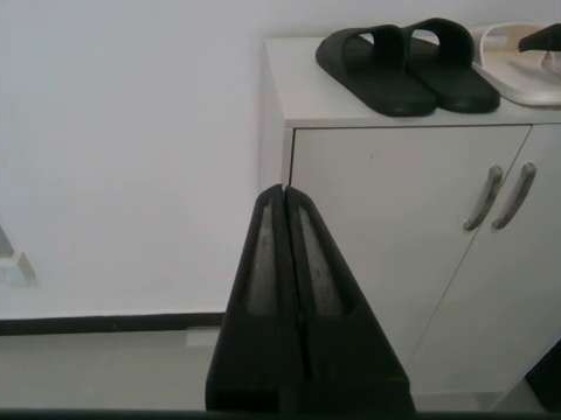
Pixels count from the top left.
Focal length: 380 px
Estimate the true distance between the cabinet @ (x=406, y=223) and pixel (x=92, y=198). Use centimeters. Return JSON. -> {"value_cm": 61.4}
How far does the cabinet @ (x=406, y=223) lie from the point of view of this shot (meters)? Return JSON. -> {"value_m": 0.500}
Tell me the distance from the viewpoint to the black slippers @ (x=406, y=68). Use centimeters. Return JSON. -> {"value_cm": 48.1}
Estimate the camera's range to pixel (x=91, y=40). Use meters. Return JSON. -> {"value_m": 0.588}
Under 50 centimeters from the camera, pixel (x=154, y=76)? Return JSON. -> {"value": false}
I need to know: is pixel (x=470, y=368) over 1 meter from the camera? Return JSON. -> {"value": false}
